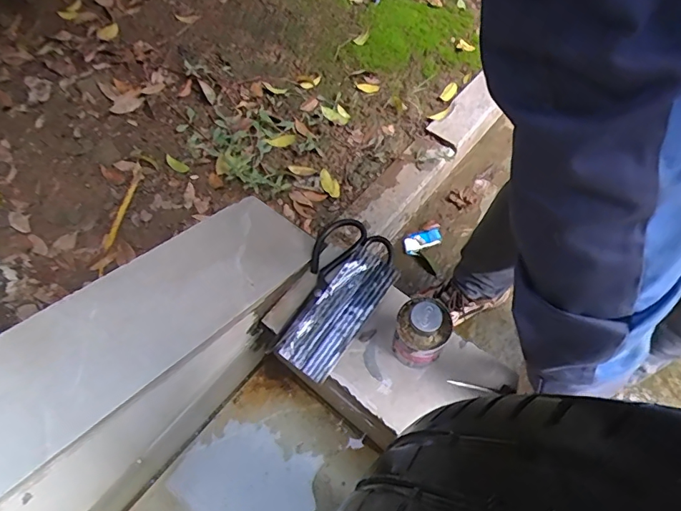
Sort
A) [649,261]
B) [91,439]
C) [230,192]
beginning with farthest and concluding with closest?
[230,192] → [91,439] → [649,261]

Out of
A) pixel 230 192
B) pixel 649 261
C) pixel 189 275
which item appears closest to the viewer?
pixel 649 261

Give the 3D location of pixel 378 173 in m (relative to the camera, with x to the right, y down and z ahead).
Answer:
(0.086, -0.188, 1.096)

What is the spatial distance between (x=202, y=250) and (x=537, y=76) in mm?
476

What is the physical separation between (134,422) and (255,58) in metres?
0.977

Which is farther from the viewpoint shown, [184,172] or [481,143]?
[481,143]

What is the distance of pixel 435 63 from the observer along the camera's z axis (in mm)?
1278

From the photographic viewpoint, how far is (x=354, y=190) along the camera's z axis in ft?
3.492

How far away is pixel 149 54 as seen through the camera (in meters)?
1.159

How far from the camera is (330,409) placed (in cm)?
71.3

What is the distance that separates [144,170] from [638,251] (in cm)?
91.7

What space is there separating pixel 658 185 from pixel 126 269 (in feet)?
1.761

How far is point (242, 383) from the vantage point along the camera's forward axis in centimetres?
71.1

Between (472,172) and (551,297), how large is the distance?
885 mm

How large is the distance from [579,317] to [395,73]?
1010 mm

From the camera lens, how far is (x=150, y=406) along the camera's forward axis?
52.6 cm

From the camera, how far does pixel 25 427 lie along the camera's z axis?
0.445 m

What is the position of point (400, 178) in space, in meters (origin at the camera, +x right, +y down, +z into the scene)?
(0.138, -0.175, 1.088)

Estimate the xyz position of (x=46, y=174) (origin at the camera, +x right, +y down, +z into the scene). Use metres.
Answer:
(-0.551, -0.152, 0.894)

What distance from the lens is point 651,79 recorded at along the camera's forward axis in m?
0.237

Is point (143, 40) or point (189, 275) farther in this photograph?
point (143, 40)

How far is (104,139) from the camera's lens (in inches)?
39.00
